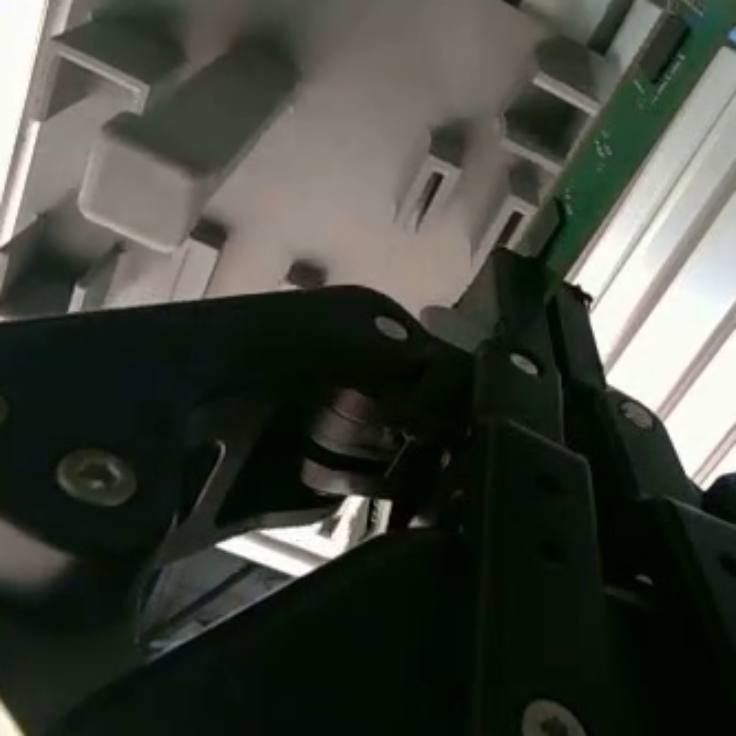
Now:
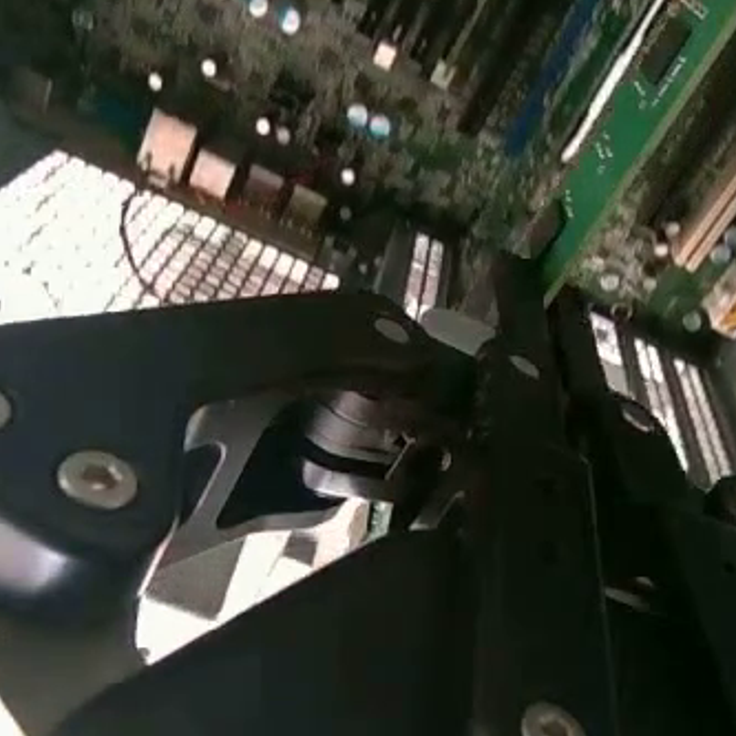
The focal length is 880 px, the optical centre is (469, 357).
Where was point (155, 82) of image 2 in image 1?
out of view
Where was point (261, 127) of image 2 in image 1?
out of view
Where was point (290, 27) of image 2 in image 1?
out of view
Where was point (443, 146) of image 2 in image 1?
out of view
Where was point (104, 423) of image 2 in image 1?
on the gripper
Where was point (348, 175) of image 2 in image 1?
out of view
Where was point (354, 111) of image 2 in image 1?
out of view
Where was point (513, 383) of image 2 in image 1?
on the gripper
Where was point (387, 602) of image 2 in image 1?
on the gripper
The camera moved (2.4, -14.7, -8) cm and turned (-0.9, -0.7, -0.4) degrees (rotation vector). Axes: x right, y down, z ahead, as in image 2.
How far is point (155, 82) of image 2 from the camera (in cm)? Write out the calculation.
Match in image 1: out of view, so can't triangulate
Depth by eye ≈ 32.5 cm
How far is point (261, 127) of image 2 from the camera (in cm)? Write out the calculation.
Match in image 1: out of view, so can't triangulate
Depth by eye ≈ 33.0 cm
